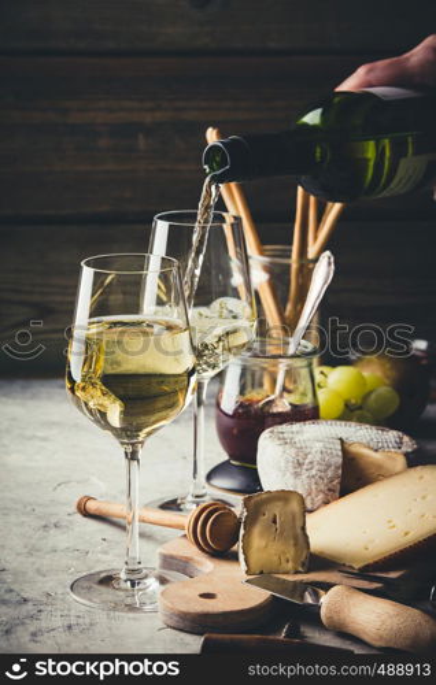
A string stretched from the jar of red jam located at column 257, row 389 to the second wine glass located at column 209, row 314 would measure 9.8 cm.
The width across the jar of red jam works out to 7.2 cm.
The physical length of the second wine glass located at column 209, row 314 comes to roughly 19.9 cm.
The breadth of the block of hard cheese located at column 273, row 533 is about 4.1 cm.
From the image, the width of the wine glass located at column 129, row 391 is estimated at 7.3 cm.
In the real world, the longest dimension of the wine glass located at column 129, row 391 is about 21.2 cm.
